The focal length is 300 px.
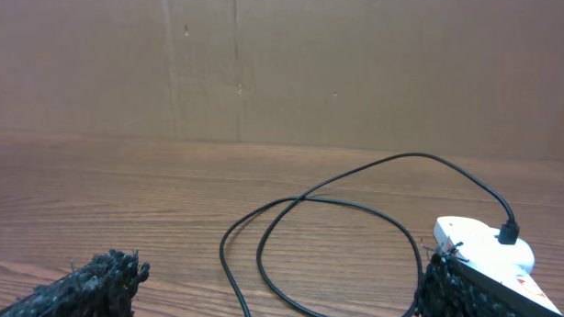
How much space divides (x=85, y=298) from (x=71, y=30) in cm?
71.8

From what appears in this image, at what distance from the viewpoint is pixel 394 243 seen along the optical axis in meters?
0.37

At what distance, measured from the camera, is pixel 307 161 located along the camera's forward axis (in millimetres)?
576

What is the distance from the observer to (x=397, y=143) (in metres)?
0.61

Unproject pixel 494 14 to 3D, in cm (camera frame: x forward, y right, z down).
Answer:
(49.8, 36.1, -24.5)

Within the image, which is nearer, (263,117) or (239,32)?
(239,32)

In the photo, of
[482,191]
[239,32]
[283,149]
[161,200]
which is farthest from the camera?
[283,149]

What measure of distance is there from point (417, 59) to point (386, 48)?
0.06 metres

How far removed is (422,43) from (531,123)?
267mm

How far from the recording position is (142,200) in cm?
45.2

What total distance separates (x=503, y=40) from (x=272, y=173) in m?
0.47

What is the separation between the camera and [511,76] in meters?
0.53

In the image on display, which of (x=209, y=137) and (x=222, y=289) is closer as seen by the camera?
(x=222, y=289)

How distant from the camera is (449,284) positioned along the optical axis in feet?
0.27

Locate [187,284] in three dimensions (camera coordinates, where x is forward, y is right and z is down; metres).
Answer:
(0.314, -0.099, 0.133)

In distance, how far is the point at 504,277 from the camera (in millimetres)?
249

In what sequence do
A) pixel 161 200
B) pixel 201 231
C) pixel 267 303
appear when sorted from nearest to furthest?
pixel 267 303
pixel 201 231
pixel 161 200

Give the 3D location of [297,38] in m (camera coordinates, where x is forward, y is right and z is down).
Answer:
(0.555, 0.028, -0.225)

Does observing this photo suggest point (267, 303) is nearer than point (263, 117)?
Yes

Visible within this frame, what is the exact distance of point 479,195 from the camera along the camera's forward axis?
1.551ft

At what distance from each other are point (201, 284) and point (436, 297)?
0.906 ft

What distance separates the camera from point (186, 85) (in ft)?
2.03

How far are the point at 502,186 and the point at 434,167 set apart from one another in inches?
4.33
